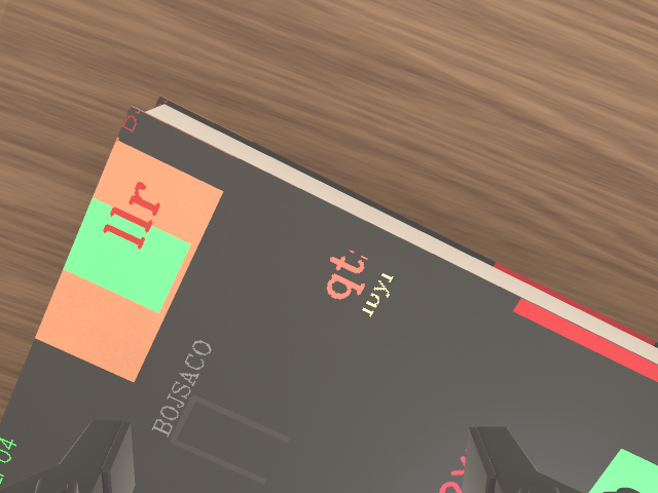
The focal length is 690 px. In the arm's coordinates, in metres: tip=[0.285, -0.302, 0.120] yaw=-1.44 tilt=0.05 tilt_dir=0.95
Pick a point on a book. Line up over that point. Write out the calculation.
Book: at (329, 343)
Going straight down, the gripper lands at: (305, 381)
Error right in the picture ≈ 0.005 m
Error up in the picture ≈ 0.010 m
Picture right, in the arm's axes = (cos(yaw), sin(yaw)) = (cos(-1.44), sin(-1.44)) = (0.130, -0.991)
Picture up, in the arm's axes = (-sin(yaw), cos(yaw)) = (0.991, 0.130)
Move = error right · picture right + error up · picture up = 0.005 · (0.130, -0.991) + 0.010 · (0.991, 0.130) = (0.011, -0.004) m
New position = tip + move = (0.285, -0.302) + (0.011, -0.004) = (0.296, -0.306) m
Distance to move = √(0.011² + (-0.004)²) = 0.012 m
Lined up before moving (within 0.02 m)? 0.012 < 0.02, so yes
